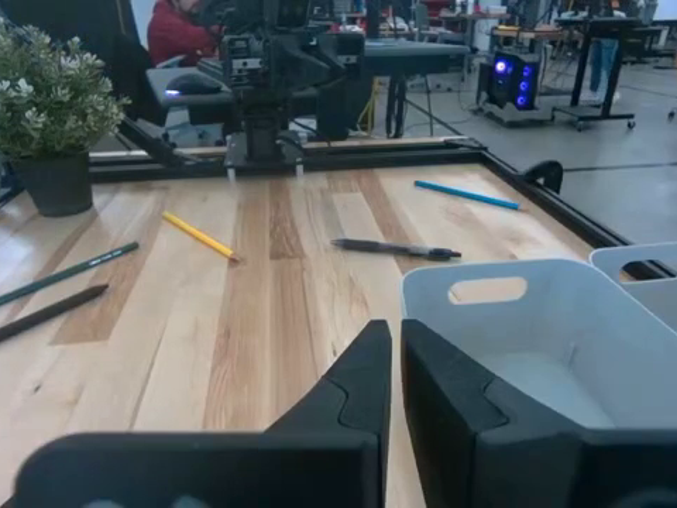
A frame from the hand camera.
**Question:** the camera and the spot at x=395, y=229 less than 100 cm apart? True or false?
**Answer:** true

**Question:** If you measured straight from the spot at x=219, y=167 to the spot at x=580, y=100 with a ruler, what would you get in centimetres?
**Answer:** 511.4 cm

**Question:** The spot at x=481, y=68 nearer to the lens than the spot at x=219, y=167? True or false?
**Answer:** false

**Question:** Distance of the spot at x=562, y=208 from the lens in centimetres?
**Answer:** 56.9 cm

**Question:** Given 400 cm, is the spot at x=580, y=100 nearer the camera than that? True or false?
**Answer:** false

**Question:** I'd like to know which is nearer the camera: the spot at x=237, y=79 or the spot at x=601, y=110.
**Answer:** the spot at x=237, y=79

